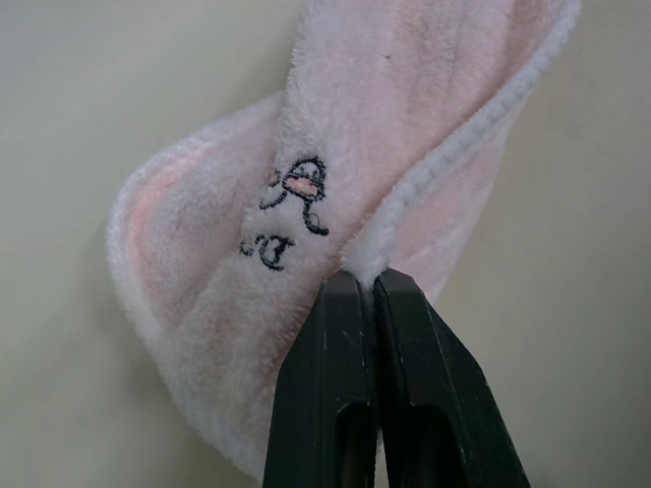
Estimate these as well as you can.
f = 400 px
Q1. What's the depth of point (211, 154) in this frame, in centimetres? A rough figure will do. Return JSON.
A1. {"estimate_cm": 14}

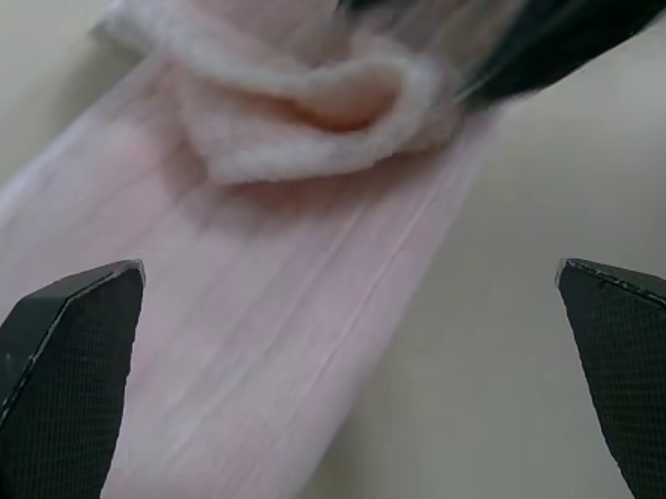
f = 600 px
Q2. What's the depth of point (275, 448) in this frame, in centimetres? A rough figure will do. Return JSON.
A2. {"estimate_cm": 12}

